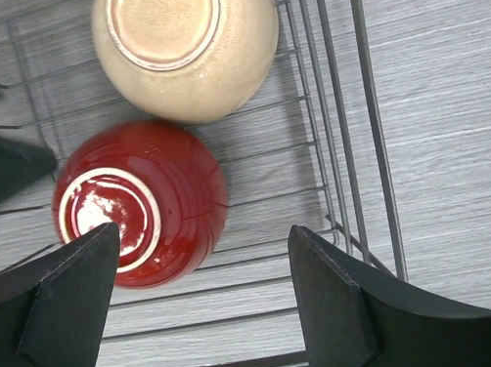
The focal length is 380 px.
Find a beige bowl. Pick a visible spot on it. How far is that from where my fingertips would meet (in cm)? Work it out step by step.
Where the fingertips would meet: pixel (201, 236), depth ≈ 14.9 cm
Beige bowl: pixel (186, 29), depth ≈ 19.1 cm
Ahead = object depth - fingertip depth = 19.1 - 14.9 = 4.2 cm
Right of the fingertips ≈ -0.9 cm
Down from the fingertips ≈ -9.8 cm
Distance = sqrt(ahead^2 + right^2 + down^2) = sqrt(4.2^2 + (-0.9)^2 + (-9.8)^2) = 10.7 cm
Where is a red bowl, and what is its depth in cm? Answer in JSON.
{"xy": [145, 176], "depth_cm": 20.8}
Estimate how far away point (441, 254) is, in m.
0.270
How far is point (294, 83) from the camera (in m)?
0.266
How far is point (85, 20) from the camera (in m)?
0.281
